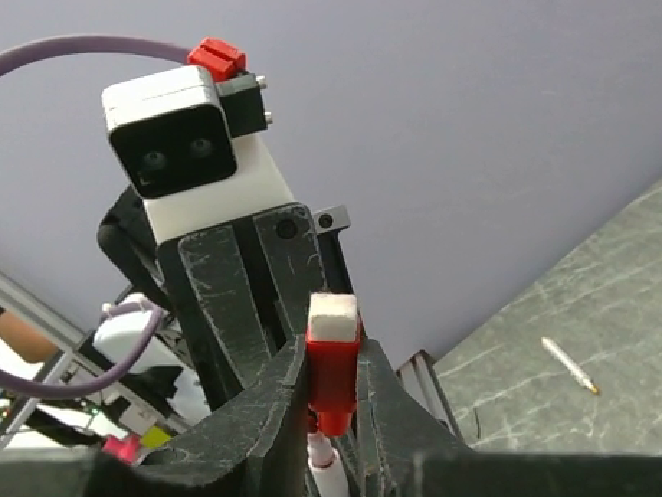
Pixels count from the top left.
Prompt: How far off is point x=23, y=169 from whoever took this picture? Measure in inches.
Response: approx. 27 in

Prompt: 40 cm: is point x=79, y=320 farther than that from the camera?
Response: yes

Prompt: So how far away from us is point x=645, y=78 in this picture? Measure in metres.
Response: approx. 0.70 m

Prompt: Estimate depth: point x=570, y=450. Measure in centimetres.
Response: approx. 51 cm

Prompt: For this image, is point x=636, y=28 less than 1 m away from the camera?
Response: yes

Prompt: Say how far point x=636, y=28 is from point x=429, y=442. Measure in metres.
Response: approx. 0.75 m

